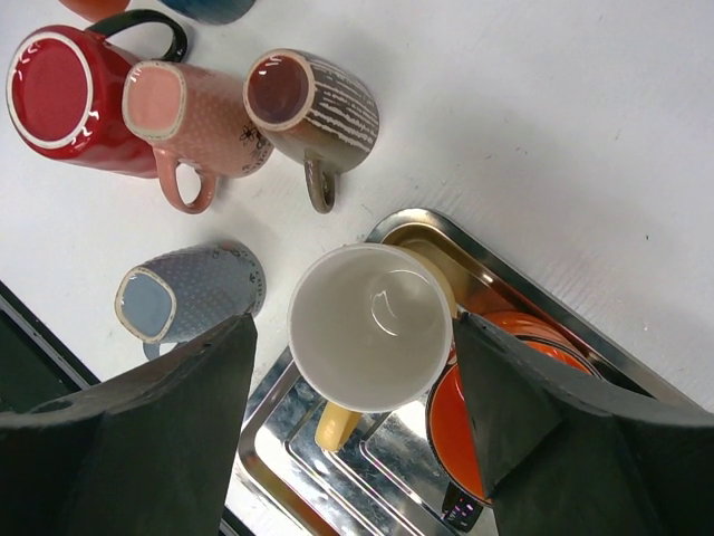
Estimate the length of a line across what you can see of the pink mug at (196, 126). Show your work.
Physical size ≈ 8.0 cm
Endpoints: (161, 61), (223, 175)
Size in the image = √((223 - 161)² + (175 - 61)²) = 130 px
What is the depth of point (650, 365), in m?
0.26
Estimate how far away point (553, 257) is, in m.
0.27
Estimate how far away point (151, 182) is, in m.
0.35
